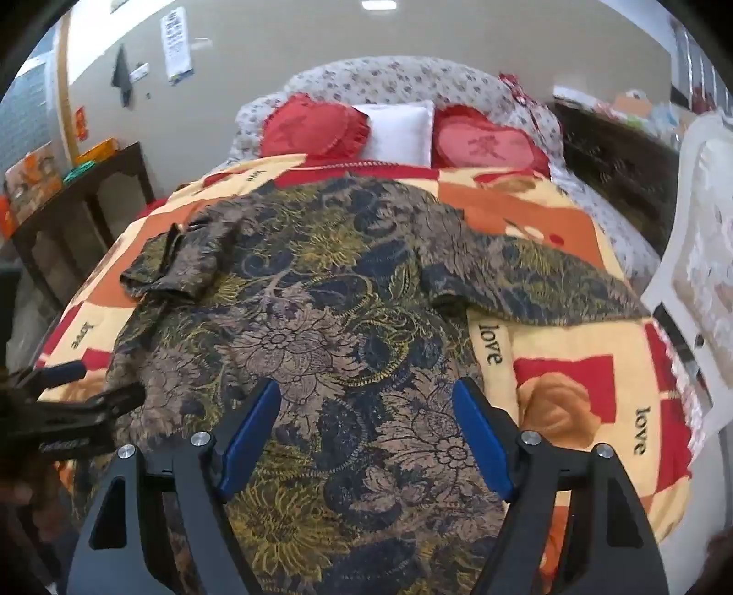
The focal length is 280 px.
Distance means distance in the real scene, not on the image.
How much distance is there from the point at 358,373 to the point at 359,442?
7.1 cm

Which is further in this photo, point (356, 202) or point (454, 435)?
point (356, 202)

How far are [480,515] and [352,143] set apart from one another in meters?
0.94

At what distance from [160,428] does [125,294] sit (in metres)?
0.31

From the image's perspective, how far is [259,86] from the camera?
40.32 inches

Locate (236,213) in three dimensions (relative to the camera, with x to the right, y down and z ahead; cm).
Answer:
(-22.5, -16.2, 43.0)

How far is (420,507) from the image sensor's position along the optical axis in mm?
162

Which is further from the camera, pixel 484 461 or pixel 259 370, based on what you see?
pixel 259 370

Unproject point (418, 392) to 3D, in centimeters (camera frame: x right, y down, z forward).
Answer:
(4.5, 7.7, 24.3)

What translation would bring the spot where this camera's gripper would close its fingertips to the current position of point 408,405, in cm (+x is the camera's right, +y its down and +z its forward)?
(3.4, 4.9, 10.5)

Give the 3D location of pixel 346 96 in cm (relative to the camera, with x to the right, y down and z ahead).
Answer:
(-8.3, -83.1, 88.2)

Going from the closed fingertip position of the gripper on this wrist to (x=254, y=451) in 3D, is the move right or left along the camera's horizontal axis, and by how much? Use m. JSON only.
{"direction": "left", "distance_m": 0.039}

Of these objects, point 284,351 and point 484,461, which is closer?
point 484,461

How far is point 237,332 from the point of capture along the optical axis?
291 millimetres

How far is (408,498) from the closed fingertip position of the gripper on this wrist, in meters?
0.11

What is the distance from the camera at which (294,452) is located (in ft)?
0.65

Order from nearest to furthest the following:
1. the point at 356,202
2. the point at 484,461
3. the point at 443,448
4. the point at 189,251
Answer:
the point at 484,461, the point at 443,448, the point at 189,251, the point at 356,202

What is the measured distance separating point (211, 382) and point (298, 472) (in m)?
0.13

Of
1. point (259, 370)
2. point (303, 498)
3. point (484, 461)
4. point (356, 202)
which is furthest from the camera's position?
point (356, 202)

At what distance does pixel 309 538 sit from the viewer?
14.1 cm

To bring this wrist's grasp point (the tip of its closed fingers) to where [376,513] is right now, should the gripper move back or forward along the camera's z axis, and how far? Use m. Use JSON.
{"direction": "forward", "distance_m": 0.030}

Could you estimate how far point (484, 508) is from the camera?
0.16 meters

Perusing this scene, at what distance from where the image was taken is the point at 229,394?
0.23 metres

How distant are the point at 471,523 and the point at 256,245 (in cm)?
42.9

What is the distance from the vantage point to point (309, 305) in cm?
31.4

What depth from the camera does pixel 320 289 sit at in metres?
0.33

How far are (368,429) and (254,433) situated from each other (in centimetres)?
14.7
